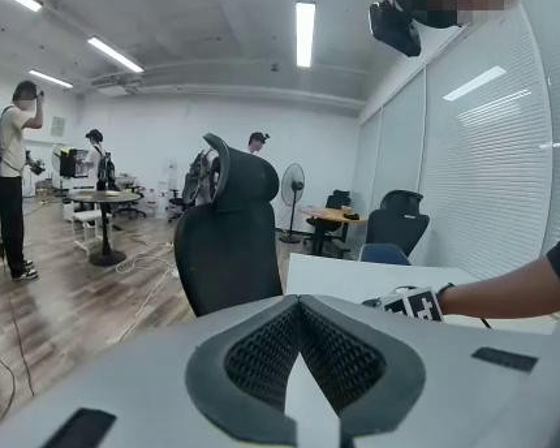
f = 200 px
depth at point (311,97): 308.0 cm
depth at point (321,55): 275.7 cm
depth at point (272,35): 252.1 cm
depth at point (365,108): 301.8 cm
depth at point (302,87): 330.9 cm
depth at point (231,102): 361.0 cm
